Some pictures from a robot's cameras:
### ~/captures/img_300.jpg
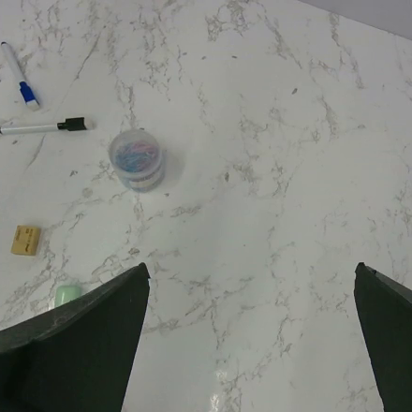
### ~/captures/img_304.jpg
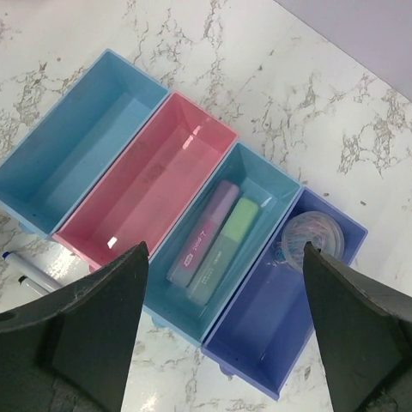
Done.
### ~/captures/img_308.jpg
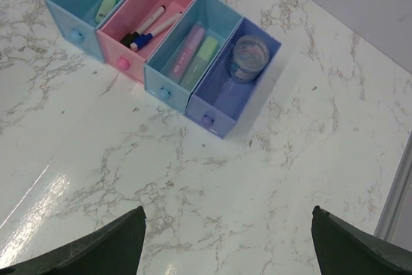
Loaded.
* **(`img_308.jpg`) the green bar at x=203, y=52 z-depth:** 0.484 meters
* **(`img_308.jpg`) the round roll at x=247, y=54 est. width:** 0.073 meters
